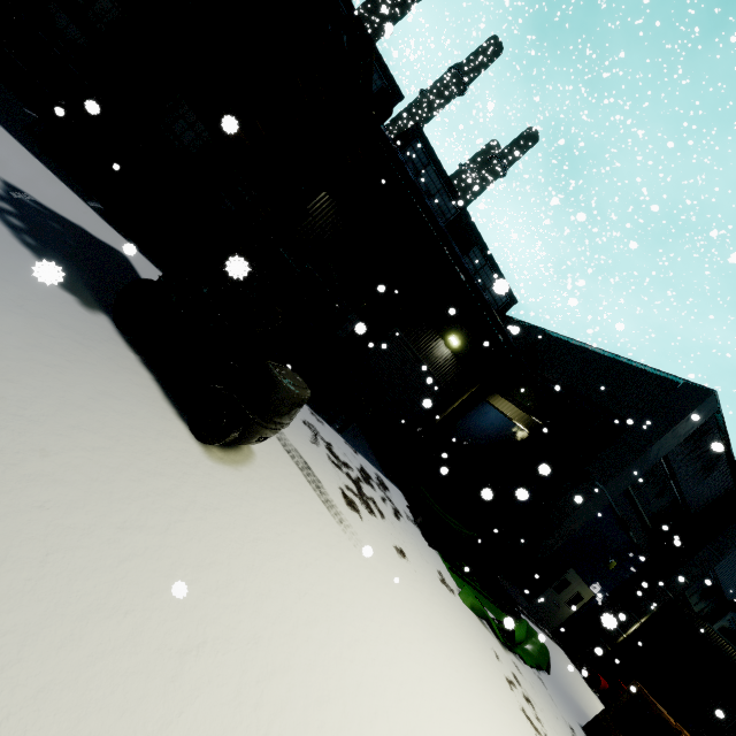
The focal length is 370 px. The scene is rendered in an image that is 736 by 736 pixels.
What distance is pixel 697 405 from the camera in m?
12.6

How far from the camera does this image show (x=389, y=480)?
11633mm

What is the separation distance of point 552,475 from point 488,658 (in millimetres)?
8844

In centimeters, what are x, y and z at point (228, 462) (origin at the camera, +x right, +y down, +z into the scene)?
(-165, 112, 434)

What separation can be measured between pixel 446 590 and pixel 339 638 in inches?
205

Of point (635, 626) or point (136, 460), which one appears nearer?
point (136, 460)

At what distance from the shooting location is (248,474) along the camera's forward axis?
454cm

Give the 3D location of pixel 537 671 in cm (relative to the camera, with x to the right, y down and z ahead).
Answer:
(435, 776, 943)

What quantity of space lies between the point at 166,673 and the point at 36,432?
5.81 ft

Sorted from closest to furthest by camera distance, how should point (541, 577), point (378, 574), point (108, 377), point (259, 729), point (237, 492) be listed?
point (259, 729), point (108, 377), point (237, 492), point (378, 574), point (541, 577)

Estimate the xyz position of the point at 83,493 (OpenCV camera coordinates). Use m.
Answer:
(-1.92, 0.85, 2.48)

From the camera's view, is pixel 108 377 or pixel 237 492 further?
pixel 237 492

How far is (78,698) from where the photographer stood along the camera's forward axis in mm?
1705

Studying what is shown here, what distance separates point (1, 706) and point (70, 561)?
0.71 metres

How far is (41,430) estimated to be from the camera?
2.58 metres

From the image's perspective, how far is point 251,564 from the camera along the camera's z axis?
3383mm

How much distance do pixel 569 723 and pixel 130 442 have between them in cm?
1114

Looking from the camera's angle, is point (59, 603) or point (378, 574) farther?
point (378, 574)

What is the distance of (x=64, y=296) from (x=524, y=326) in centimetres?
2126

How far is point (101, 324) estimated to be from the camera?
4.25 metres

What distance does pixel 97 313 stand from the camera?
4355 mm

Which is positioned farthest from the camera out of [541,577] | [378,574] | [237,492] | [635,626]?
[635,626]

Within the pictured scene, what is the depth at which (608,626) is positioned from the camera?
4.23 metres
